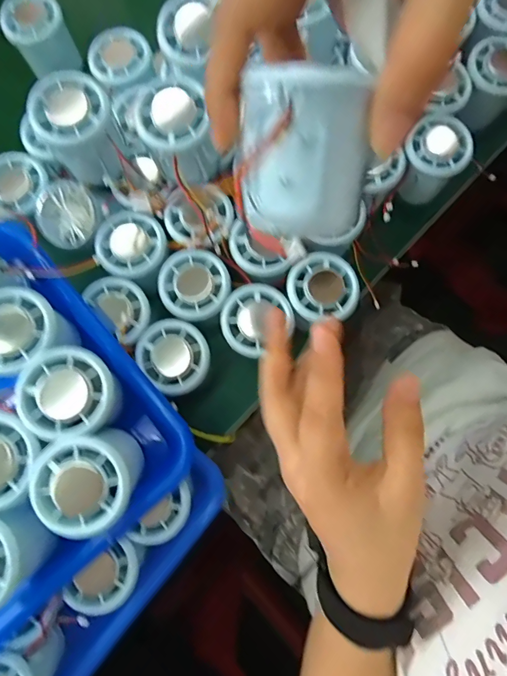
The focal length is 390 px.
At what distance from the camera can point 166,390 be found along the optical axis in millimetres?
303

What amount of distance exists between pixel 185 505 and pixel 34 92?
319mm

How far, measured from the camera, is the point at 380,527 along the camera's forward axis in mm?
197

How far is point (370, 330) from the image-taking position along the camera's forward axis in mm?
537

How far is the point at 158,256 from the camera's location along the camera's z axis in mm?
326

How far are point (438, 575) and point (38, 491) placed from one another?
0.25m

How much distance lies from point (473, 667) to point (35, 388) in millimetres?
288

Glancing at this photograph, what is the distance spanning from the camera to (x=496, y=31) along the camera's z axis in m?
0.36

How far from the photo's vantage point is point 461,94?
349 millimetres

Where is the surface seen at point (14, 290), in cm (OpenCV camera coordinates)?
(-15.9, -3.2, 26.1)

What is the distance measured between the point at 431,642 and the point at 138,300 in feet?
0.97

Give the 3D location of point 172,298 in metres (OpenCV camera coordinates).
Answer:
(-0.065, -0.032, 0.316)

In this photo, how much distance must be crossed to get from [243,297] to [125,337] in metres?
0.10

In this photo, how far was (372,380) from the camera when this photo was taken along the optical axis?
0.52m

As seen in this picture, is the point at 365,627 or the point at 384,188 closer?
the point at 365,627

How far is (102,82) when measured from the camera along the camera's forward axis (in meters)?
0.35

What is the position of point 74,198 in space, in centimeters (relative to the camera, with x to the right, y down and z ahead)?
(-15.1, -11.8, 33.0)

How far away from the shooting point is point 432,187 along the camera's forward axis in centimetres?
34.9

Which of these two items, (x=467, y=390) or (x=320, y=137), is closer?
(x=320, y=137)

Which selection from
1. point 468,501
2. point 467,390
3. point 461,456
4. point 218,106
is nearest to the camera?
point 218,106

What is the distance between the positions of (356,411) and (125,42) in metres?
0.47

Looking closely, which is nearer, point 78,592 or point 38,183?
point 78,592

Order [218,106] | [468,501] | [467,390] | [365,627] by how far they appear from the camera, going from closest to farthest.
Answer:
1. [218,106]
2. [365,627]
3. [468,501]
4. [467,390]
